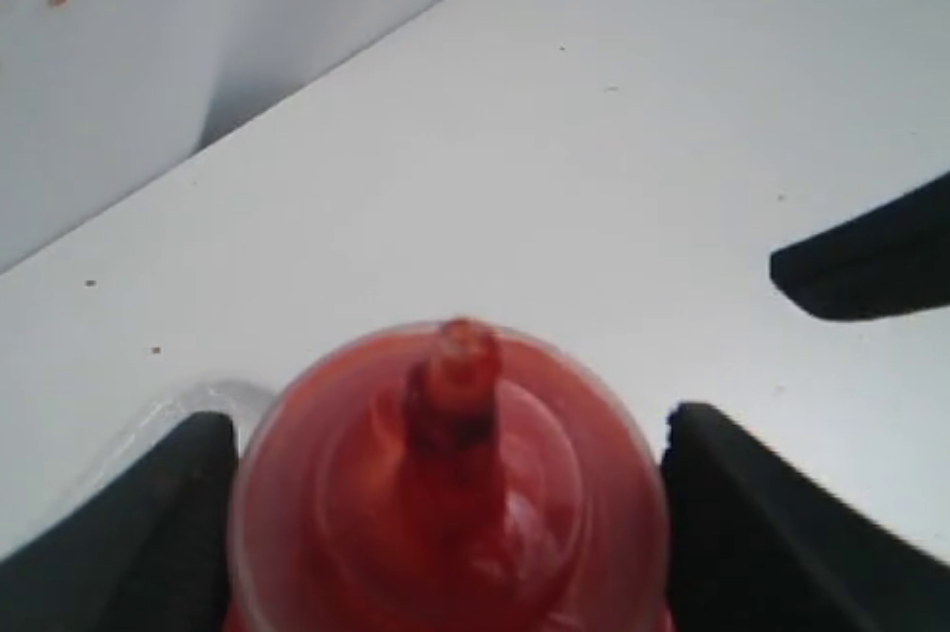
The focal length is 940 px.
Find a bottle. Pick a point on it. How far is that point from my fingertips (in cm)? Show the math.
Where the fingertips would meet: at (452, 512), depth ≈ 12.0 cm
Bottle: at (443, 556), depth ≈ 9.3 cm
Forward = object depth − fingertip depth = 9.3 − 12.0 = -2.7 cm
Right of the fingertips ≈ -0.1 cm
Down from the fingertips ≈ -0.3 cm
Total distance = √(forward² + right² + down²) = √((-2.7)² + (-0.1)² + (-0.3)²) = 2.7 cm
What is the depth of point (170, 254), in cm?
42.9
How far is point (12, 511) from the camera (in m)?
0.336
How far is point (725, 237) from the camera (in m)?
0.433
